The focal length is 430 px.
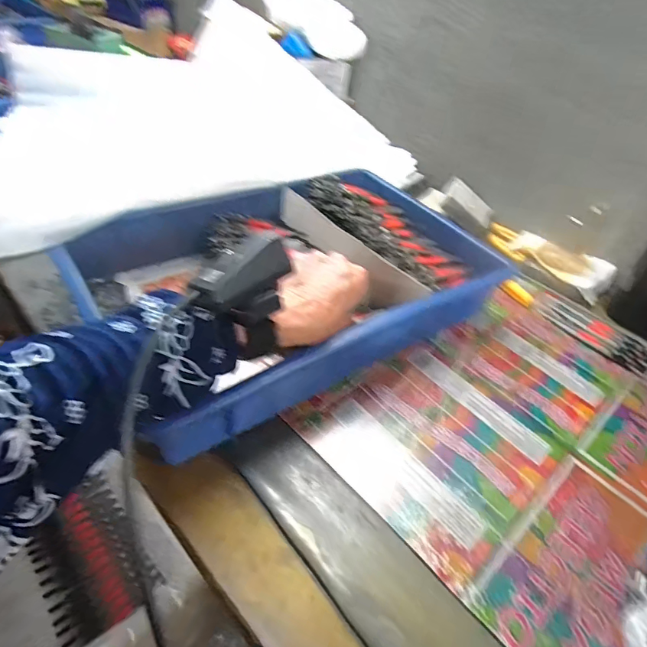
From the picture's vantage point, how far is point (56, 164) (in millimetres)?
693

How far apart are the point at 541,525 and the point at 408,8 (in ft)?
2.436

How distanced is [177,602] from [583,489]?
1.204ft

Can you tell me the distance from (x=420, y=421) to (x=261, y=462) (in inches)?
6.02

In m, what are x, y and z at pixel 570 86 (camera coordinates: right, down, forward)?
(0.327, -0.315, 0.570)

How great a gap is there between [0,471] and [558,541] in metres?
0.380

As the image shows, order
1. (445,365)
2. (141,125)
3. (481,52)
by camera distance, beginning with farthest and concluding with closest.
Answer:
1. (141,125)
2. (481,52)
3. (445,365)

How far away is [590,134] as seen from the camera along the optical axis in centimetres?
56.7

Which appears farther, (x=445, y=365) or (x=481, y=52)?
(x=481, y=52)

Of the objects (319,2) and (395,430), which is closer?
(395,430)

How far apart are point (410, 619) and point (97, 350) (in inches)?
10.31

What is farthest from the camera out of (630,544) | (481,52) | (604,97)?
(481,52)

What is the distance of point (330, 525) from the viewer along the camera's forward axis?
326mm

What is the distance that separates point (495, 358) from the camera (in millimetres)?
480

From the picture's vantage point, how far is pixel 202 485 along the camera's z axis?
0.330 meters

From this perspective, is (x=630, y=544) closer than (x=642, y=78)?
Yes

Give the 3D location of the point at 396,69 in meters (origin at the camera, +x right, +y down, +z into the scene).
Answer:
(0.123, -0.429, 0.726)

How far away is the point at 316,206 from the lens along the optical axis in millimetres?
547

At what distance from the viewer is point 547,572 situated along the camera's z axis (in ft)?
1.051

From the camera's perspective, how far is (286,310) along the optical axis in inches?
11.81

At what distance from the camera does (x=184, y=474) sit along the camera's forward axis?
1.100 feet

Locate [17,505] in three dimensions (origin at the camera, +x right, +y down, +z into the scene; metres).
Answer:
(-0.162, 0.096, 0.227)

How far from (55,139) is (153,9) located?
20.24 inches
